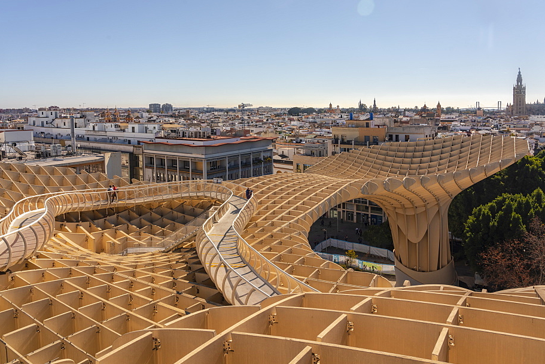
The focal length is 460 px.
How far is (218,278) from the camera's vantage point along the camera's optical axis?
49.8ft

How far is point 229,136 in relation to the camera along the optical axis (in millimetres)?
63654

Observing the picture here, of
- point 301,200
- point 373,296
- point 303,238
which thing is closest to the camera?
point 373,296

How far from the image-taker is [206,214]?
27.9m

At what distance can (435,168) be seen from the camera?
38486 mm

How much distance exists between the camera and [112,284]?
1609 cm

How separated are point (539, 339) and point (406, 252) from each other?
116 feet

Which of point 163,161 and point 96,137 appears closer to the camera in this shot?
point 163,161

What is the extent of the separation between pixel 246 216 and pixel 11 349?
12429mm

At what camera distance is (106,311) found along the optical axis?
1414 cm

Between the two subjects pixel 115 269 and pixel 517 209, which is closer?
pixel 115 269

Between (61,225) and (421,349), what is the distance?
885 inches

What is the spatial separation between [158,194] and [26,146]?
2990cm

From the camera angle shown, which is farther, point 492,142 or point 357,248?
point 357,248

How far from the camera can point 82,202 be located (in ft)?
86.5

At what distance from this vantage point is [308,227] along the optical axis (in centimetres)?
2372

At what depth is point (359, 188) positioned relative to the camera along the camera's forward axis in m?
30.8

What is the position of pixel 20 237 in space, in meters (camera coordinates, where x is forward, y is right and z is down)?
(16.69, -9.21, 2.05)

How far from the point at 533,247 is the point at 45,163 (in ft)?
126

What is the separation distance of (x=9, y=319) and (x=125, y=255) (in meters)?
10.4

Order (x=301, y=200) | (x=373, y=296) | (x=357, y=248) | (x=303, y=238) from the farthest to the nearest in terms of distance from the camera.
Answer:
1. (x=357, y=248)
2. (x=301, y=200)
3. (x=303, y=238)
4. (x=373, y=296)

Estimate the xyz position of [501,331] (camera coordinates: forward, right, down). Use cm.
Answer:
(815, 405, 264)

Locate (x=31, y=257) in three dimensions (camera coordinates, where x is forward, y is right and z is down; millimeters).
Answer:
(17414, -9199, 2865)
